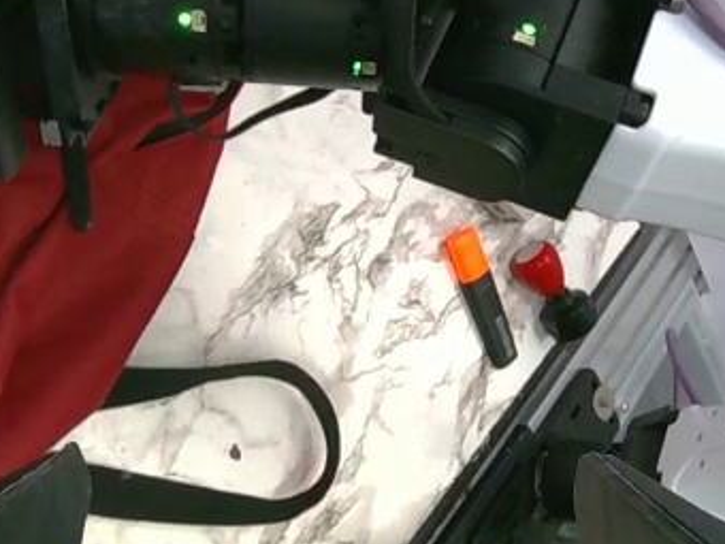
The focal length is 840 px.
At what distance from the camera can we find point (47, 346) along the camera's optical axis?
0.37 m

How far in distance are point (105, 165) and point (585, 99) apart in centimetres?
23.0

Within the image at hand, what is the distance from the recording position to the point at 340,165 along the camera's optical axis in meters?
0.54

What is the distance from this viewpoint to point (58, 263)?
381 millimetres

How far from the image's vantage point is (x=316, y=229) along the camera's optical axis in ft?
1.72

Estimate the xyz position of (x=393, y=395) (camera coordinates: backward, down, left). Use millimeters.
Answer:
(-552, 83, -20)

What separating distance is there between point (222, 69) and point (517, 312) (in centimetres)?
40.0

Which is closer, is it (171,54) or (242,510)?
(171,54)

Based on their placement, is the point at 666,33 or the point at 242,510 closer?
the point at 666,33

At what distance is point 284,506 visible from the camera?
1.568ft

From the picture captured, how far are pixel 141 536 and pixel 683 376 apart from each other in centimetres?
57.7

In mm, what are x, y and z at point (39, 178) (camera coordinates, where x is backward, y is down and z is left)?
(-372, -40, 142)

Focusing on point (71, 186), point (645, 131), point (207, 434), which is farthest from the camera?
point (207, 434)

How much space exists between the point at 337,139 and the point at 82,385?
0.785ft

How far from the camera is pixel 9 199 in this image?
36.5 cm

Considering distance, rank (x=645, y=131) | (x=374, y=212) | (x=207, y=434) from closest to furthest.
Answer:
(x=645, y=131)
(x=207, y=434)
(x=374, y=212)

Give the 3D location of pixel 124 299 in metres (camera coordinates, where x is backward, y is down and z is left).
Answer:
(-0.402, 0.014, 0.114)

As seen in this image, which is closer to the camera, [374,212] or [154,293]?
[154,293]

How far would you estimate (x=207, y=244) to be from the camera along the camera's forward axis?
47.1cm

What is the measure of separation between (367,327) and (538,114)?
0.958ft

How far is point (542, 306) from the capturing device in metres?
0.67

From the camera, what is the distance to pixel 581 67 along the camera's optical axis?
272 millimetres

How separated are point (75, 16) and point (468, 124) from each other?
0.13 meters
